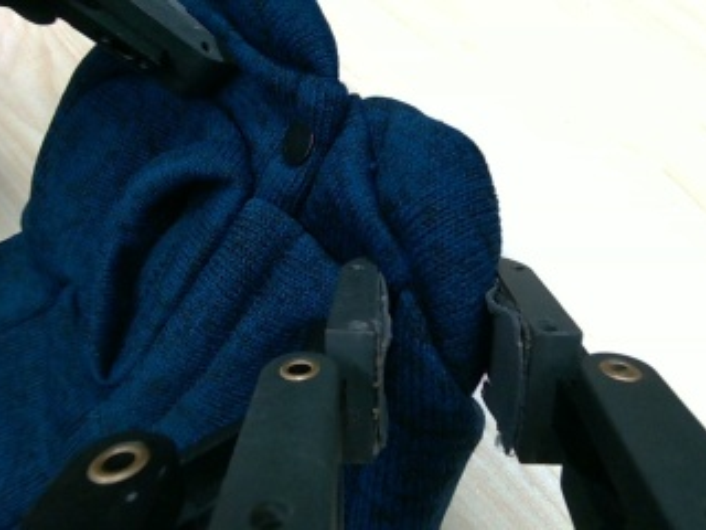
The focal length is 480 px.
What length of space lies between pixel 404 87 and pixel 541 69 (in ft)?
0.240

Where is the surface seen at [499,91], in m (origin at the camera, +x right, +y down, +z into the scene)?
(0.075, -0.089, 0.240)

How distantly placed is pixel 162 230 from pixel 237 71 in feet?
0.139

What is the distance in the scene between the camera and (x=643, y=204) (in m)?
0.208

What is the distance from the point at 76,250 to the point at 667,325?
21.7 centimetres

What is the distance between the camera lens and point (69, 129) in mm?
152

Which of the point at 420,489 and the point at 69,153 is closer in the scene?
the point at 420,489

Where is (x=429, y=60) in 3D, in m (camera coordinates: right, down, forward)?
(0.041, -0.108, 0.250)

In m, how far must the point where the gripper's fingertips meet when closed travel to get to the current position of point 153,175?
0.068

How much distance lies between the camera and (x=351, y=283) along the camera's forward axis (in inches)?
3.39

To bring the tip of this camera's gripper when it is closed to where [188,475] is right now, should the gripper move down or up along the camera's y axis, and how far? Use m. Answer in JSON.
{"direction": "down", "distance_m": 0.021}

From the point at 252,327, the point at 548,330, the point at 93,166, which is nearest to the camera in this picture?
the point at 548,330

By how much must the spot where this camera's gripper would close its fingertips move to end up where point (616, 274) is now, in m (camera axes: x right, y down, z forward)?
(0.095, -0.002, 0.085)

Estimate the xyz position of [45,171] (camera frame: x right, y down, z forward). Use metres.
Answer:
(-0.098, -0.030, 0.160)

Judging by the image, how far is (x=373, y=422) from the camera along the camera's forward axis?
77 mm

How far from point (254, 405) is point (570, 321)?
0.050 meters

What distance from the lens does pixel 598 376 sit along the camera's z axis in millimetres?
66

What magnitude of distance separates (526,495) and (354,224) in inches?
5.17

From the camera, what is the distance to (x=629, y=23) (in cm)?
25.3

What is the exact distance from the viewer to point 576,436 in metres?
0.068

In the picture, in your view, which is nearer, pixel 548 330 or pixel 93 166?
pixel 548 330

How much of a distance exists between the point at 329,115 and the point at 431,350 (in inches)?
2.00

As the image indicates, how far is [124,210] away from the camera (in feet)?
0.384

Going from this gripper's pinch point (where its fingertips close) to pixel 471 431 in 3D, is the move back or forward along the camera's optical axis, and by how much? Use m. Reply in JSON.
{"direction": "back", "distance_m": 0.024}

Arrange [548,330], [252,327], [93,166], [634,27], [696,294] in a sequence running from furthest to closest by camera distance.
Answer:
[634,27]
[696,294]
[93,166]
[252,327]
[548,330]

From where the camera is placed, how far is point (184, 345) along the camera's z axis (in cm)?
10.1
